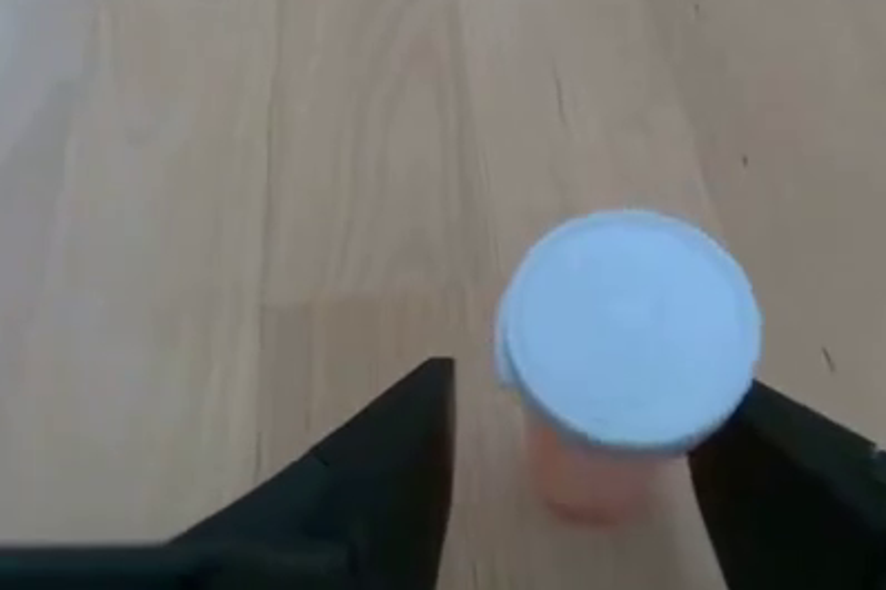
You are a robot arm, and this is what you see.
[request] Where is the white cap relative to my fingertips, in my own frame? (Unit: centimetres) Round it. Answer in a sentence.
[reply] Move the gripper 0 centimeters right, 3 centimeters up and 3 centimeters back.
